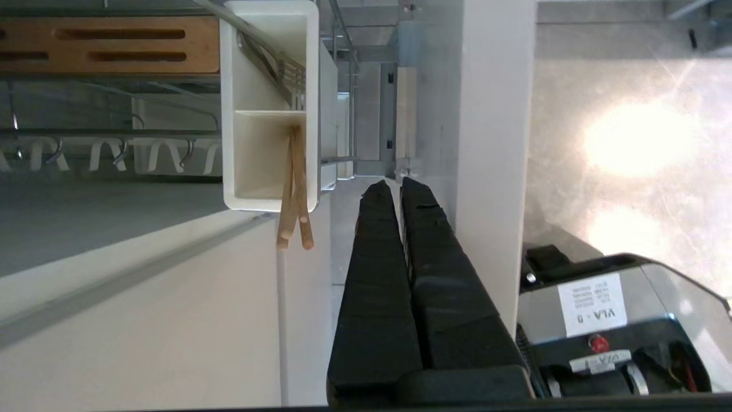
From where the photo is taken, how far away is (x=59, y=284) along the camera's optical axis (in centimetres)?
18.5

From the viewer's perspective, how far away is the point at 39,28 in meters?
0.33

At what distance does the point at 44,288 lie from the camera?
17.8 cm

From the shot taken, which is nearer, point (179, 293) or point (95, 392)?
point (95, 392)

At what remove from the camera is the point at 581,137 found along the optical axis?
0.78m

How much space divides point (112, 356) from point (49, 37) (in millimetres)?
299

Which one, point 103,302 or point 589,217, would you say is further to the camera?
point 589,217

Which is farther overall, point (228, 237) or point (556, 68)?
point (556, 68)

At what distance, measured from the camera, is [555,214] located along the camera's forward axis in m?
0.81

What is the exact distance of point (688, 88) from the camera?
757mm

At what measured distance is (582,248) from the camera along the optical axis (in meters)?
0.82

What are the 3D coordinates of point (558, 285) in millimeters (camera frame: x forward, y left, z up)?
(624, -326, -123)

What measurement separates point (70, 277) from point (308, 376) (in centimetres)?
45.6

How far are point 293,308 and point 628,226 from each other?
749mm

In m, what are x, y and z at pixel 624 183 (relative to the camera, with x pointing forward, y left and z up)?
(0.796, -0.559, 0.062)

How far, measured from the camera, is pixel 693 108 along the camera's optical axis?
762 millimetres

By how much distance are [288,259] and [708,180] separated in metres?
0.89
